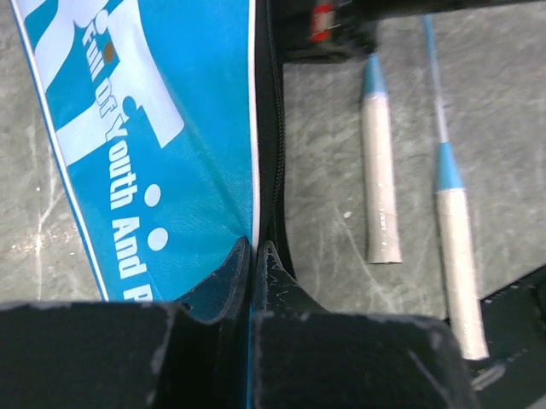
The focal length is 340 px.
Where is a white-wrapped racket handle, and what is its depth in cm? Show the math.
Location: (463, 302)
Endpoints: (448, 190), (472, 358)
Size in the image = √((472 - 448)² + (358 - 190)²) = 170 px
Real size ≈ 15.8 cm
Depth = focal length · real size / size in the image = 340 · 15.8 / 170 = 31.6 cm
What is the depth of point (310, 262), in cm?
30.5
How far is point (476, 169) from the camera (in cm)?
35.9
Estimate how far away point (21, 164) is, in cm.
26.0
